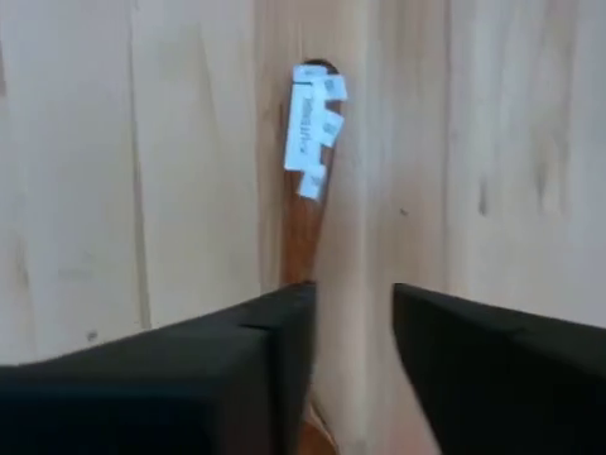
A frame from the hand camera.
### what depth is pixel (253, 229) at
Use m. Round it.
Around 0.16 metres

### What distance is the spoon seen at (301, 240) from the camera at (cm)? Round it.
Around 16 centimetres

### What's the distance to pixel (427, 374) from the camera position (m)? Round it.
Around 0.08 metres

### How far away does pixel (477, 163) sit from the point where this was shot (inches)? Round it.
Around 7 inches

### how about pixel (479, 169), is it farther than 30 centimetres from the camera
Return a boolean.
False

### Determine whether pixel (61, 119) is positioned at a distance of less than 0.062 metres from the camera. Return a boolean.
False

